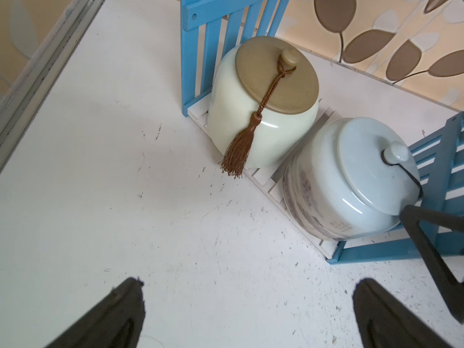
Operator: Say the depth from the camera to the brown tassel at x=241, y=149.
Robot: Looks like 24.3 centimetres.
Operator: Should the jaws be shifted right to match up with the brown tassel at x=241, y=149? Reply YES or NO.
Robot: NO
